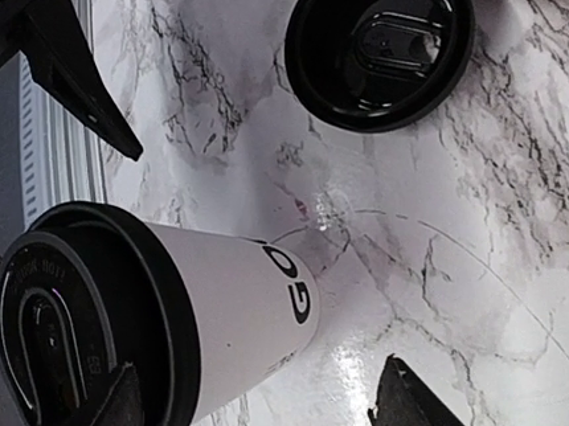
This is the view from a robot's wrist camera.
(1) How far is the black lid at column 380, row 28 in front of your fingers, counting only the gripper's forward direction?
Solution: 14.3cm
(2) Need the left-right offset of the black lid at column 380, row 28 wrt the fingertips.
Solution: 5.8cm right
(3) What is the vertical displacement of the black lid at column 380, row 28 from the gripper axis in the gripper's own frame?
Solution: 5.4cm up
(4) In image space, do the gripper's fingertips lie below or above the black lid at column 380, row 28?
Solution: below
